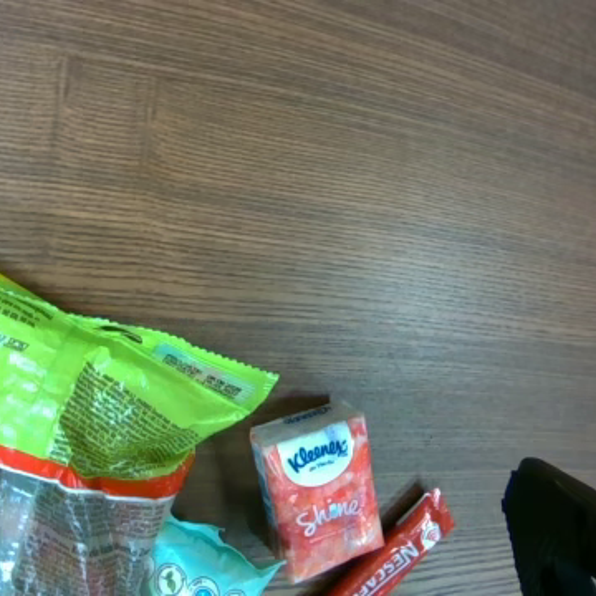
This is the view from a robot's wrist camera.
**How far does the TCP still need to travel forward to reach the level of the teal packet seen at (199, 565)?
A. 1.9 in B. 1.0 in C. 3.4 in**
C.

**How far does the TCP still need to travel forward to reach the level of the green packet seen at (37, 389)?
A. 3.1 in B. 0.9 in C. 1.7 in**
A.

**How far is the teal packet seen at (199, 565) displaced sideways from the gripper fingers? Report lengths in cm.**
Left by 1.8 cm.

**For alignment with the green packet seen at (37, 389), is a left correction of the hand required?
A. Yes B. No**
A.

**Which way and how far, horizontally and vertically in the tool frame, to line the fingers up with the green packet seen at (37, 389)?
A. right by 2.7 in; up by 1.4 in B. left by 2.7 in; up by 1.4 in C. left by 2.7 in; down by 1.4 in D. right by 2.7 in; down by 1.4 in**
C.

